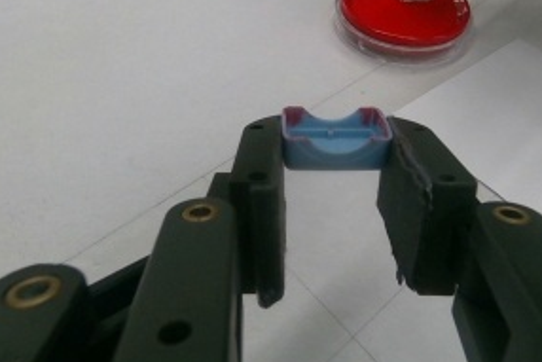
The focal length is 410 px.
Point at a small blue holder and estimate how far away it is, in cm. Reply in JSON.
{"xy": [357, 148], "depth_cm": 10.5}
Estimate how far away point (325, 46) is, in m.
0.23
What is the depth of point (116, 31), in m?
0.23
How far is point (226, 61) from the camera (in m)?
0.22
